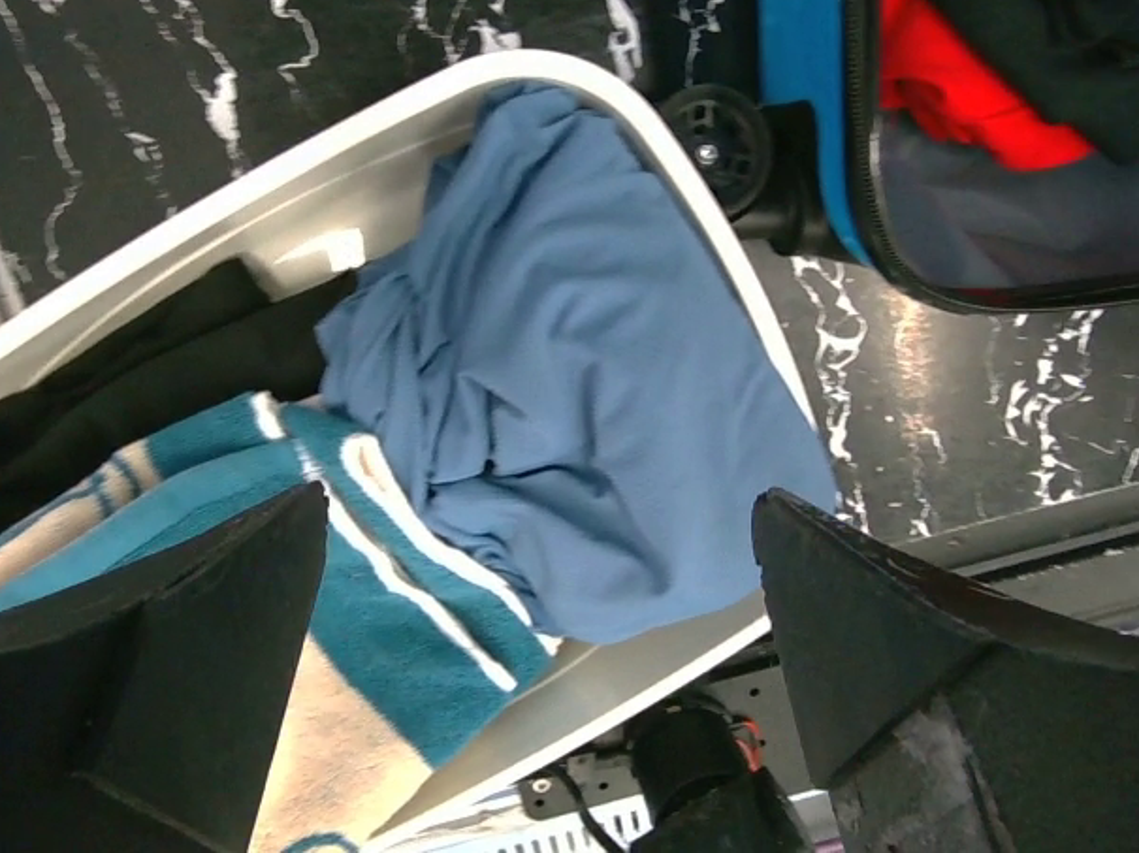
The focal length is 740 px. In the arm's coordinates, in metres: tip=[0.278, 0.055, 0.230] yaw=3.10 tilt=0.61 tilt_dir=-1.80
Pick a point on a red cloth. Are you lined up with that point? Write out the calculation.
Red cloth: at (934, 80)
Where the gripper would land if lowered straight down: (502, 389)
Error right in the image: about 0.176 m
Error up in the image: about 0.110 m
Image right, in the arm's axes = (cos(yaw), sin(yaw)) = (cos(3.10), sin(3.10)) = (-0.999, 0.042)
Image up, in the arm's axes = (-sin(yaw), cos(yaw)) = (-0.042, -0.999)
Move = error right * image right + error up * image up = 0.176 * (-0.999, 0.042) + 0.110 * (-0.042, -0.999) = (-0.180, -0.102) m
Target = tip + move = (0.278, 0.055) + (-0.180, -0.102) = (0.098, -0.047) m
Length of the move = sqrt((-0.180)^2 + (-0.102)^2) = 0.207 m
Lined up (within 0.02 m)? 0.207 >= 0.02, so no
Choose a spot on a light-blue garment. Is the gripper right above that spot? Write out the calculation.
Light-blue garment: at (571, 392)
Where the gripper would land if lowered straight down: (502, 389)
Error right in the image: about 0.023 m
Error up in the image: about -0.001 m
Image right, in the arm's axes = (cos(yaw), sin(yaw)) = (cos(3.10), sin(3.10)) = (-0.999, 0.042)
Image up, in the arm's axes = (-sin(yaw), cos(yaw)) = (-0.042, -0.999)
Move = error right * image right + error up * image up = 0.023 * (-0.999, 0.042) + (-0.001) * (-0.042, -0.999) = (-0.023, 0.002) m
Target = tip + move = (0.278, 0.055) + (-0.023, 0.002) = (0.255, 0.057) m
Length of the move = sqrt((-0.023)^2 + 0.002^2) = 0.023 m
Lined up (within 0.02 m)? 0.023 >= 0.02, so no
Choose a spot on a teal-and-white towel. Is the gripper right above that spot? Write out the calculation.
Teal-and-white towel: at (420, 650)
Where the gripper would land if lowered straight down: (502, 389)
Error right in the image: about -0.032 m
Error up in the image: about -0.129 m
Image right, in the arm's axes = (cos(yaw), sin(yaw)) = (cos(3.10), sin(3.10)) = (-0.999, 0.042)
Image up, in the arm's axes = (-sin(yaw), cos(yaw)) = (-0.042, -0.999)
Move = error right * image right + error up * image up = -0.032 * (-0.999, 0.042) + (-0.129) * (-0.042, -0.999) = (0.037, 0.128) m
Target = tip + move = (0.278, 0.055) + (0.037, 0.128) = (0.315, 0.183) m
Length of the move = sqrt(0.037^2 + 0.128^2) = 0.133 m
Lined up (within 0.02 m)? 0.133 >= 0.02, so no
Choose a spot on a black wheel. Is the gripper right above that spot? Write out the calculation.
Black wheel: at (718, 123)
Where the gripper would land if lowered straight down: (502, 389)
Error right in the image: about 0.094 m
Error up in the image: about 0.093 m
Image right, in the arm's axes = (cos(yaw), sin(yaw)) = (cos(3.10), sin(3.10)) = (-0.999, 0.042)
Image up, in the arm's axes = (-sin(yaw), cos(yaw)) = (-0.042, -0.999)
Move = error right * image right + error up * image up = 0.094 * (-0.999, 0.042) + 0.093 * (-0.042, -0.999) = (-0.098, -0.089) m
Target = tip + move = (0.278, 0.055) + (-0.098, -0.089) = (0.180, -0.034) m
Length of the move = sqrt((-0.098)^2 + (-0.089)^2) = 0.132 m
Lined up (within 0.02 m)? 0.132 >= 0.02, so no
